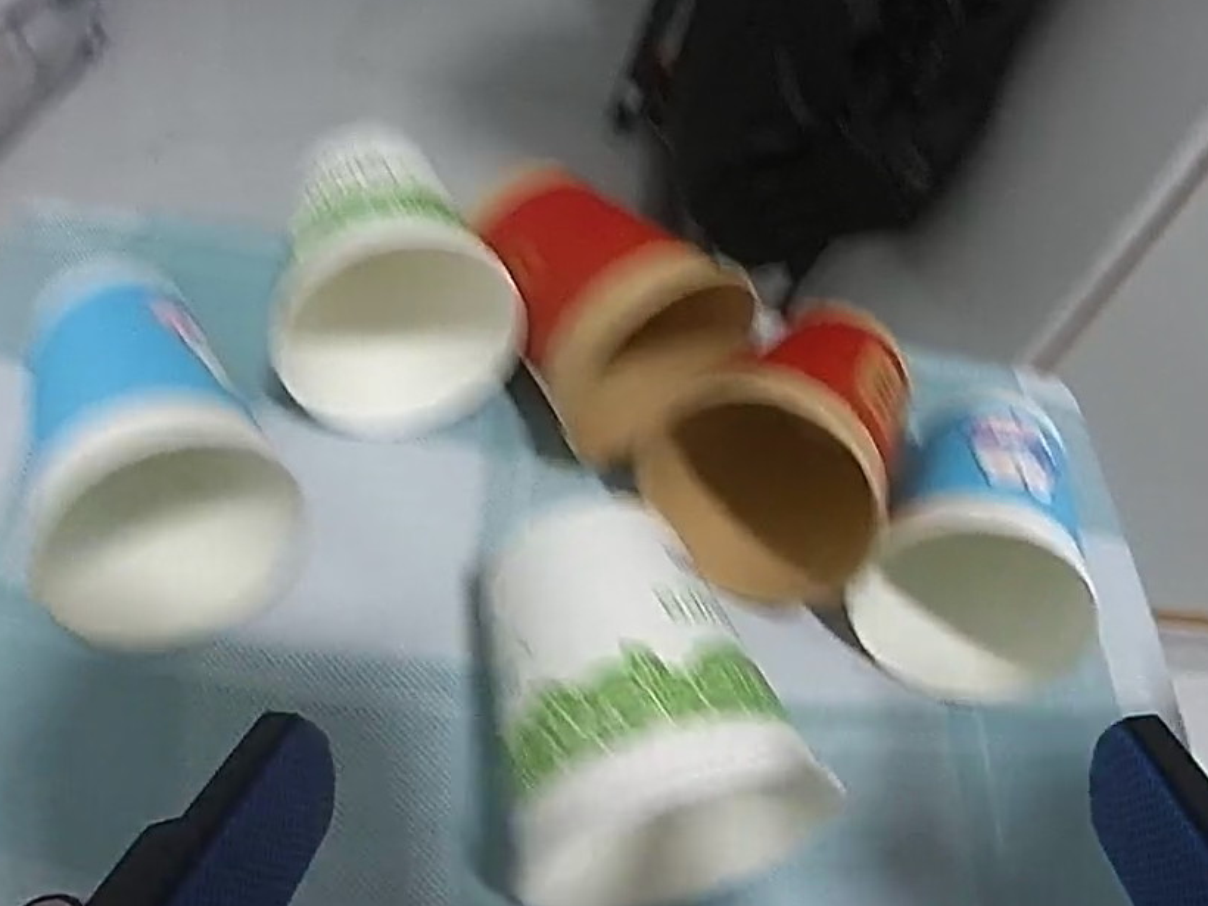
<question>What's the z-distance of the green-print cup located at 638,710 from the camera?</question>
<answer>Around 167 mm.</answer>
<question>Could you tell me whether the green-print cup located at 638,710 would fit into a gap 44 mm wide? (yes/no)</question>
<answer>No.</answer>
